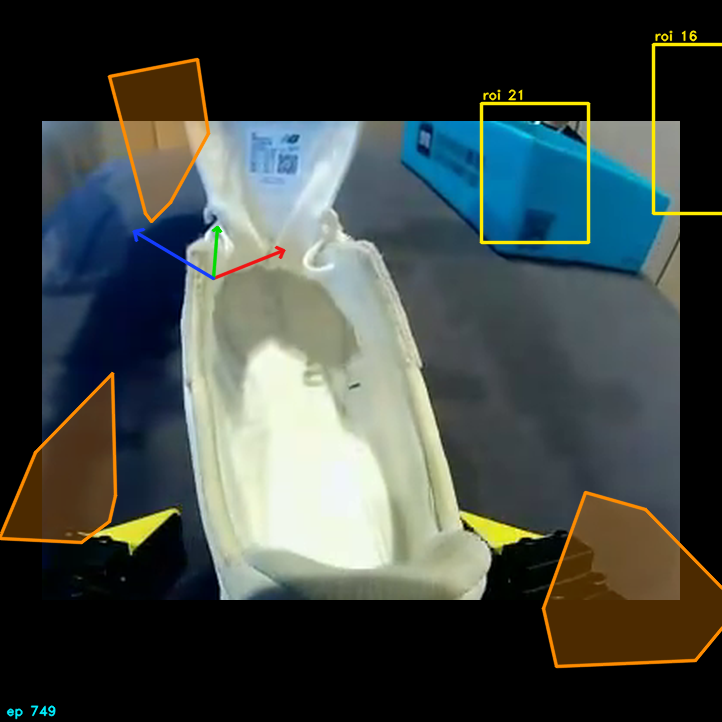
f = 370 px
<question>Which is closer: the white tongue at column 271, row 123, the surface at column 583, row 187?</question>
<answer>white tongue at column 271, row 123</answer>
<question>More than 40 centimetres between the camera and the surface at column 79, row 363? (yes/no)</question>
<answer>no</answer>
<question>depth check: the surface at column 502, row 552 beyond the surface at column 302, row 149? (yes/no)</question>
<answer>no</answer>
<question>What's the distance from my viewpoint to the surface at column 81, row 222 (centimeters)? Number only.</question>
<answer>38.3</answer>
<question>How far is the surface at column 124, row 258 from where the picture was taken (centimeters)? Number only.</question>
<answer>31.2</answer>
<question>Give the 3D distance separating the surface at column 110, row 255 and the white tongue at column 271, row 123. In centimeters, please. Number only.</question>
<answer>29.3</answer>
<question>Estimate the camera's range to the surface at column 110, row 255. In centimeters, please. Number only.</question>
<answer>31.6</answer>
